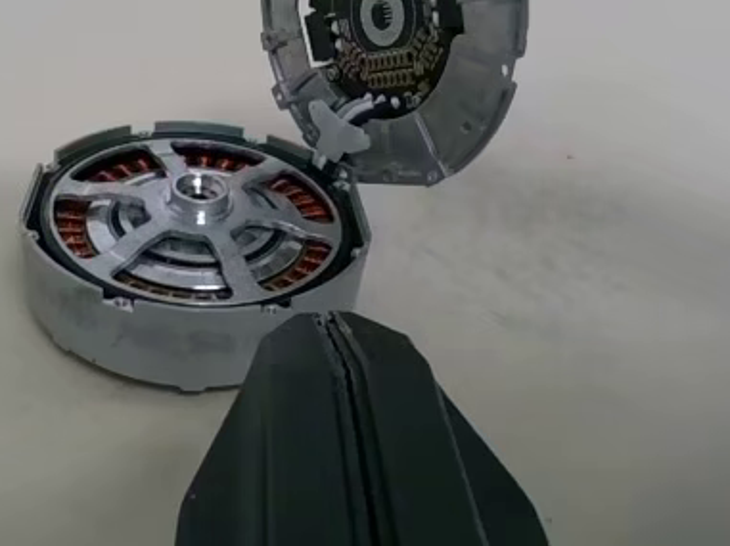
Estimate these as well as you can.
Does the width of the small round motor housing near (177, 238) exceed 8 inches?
No
